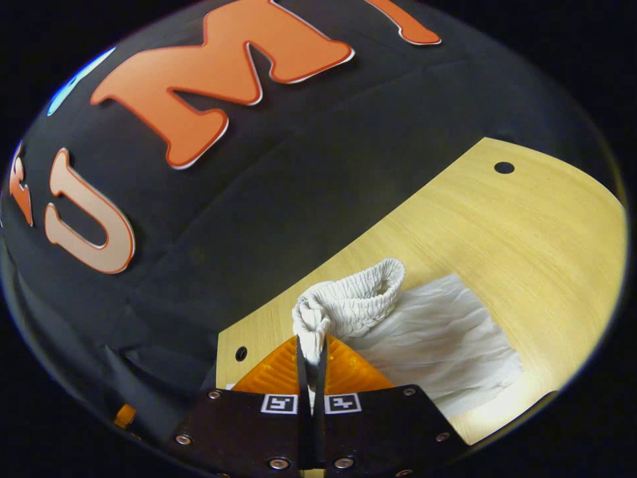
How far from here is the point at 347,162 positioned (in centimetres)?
49.2

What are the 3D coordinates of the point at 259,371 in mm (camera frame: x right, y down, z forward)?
(-28, 74, 84)

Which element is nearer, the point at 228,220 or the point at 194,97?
the point at 194,97

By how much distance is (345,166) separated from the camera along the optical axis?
49.6 cm

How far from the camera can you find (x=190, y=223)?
0.46m

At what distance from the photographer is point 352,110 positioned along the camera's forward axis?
16.23 inches

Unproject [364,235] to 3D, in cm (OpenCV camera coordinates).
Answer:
(12.8, -1.2, 58.2)

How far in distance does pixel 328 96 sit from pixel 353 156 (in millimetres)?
181

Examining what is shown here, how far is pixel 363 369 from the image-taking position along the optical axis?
87 millimetres

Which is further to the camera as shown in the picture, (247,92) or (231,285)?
(231,285)

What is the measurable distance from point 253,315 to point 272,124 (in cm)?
62.2

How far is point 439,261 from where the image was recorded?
37.6 cm

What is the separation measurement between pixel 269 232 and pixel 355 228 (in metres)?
0.24

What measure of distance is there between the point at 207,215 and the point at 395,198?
50.4 centimetres

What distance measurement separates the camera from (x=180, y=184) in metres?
0.40

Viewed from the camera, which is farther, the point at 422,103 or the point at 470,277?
the point at 422,103

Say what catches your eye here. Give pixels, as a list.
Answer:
- smooth wooden table (545, 226)
- crinkled white trousers (438, 338)

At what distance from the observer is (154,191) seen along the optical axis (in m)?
0.38
